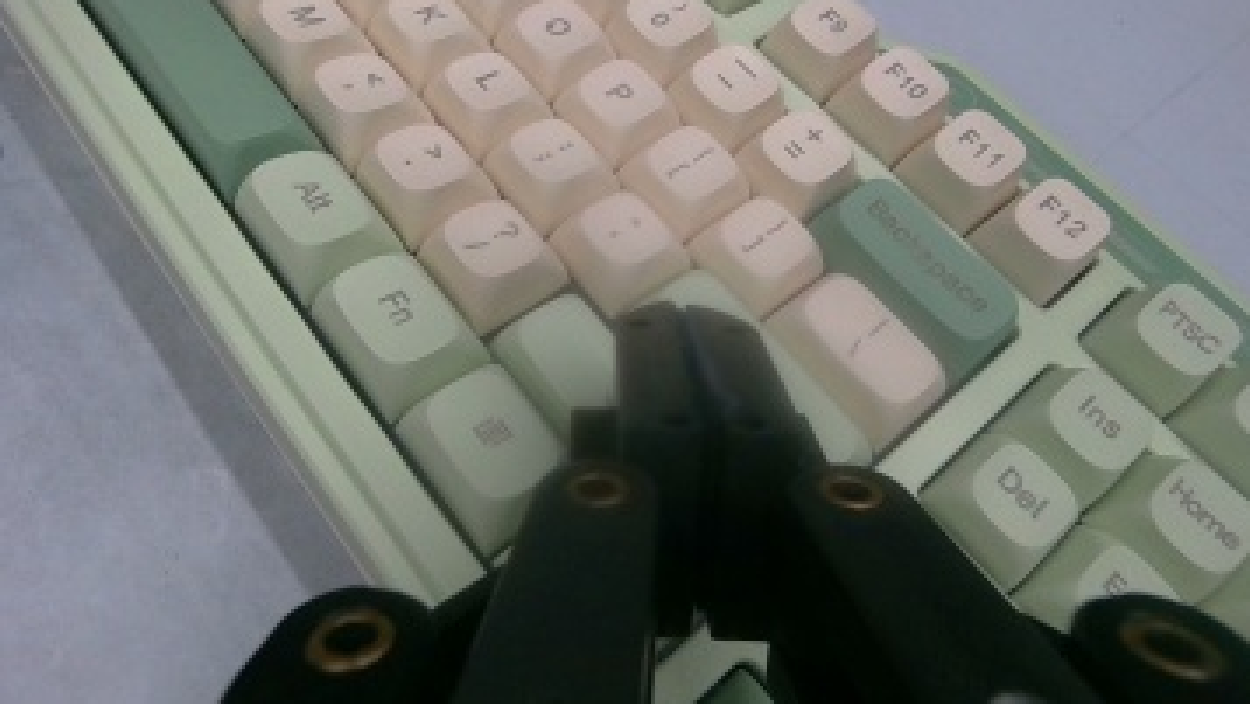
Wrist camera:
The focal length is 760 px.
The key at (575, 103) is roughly 17 mm across.
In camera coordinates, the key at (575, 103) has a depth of 136 mm.
